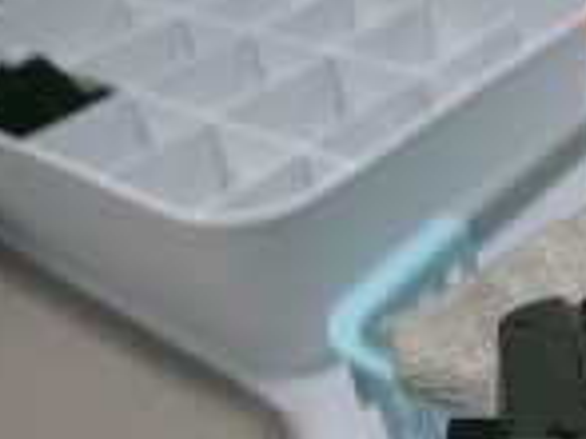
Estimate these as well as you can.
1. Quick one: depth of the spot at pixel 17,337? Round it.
roughly 16 in
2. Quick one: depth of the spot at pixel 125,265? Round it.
roughly 15 in
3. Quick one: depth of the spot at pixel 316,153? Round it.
roughly 15 in
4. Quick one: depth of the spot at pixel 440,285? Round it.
roughly 10 in
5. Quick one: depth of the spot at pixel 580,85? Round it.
roughly 16 in
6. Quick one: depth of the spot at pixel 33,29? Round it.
roughly 22 in
